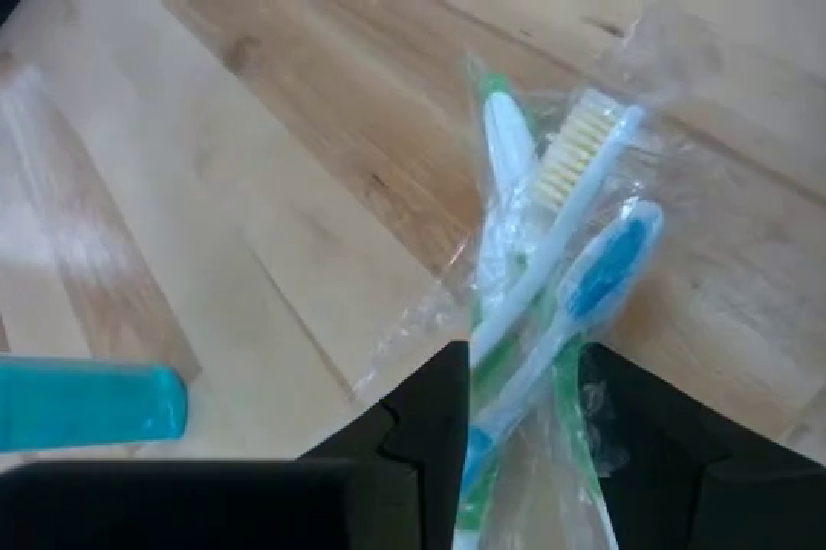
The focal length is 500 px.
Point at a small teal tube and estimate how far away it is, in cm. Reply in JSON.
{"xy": [65, 402], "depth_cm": 15.0}
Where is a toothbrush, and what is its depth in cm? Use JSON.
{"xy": [601, 124], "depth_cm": 12.5}
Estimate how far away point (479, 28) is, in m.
0.176
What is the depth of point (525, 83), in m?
0.161
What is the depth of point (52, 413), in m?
0.147
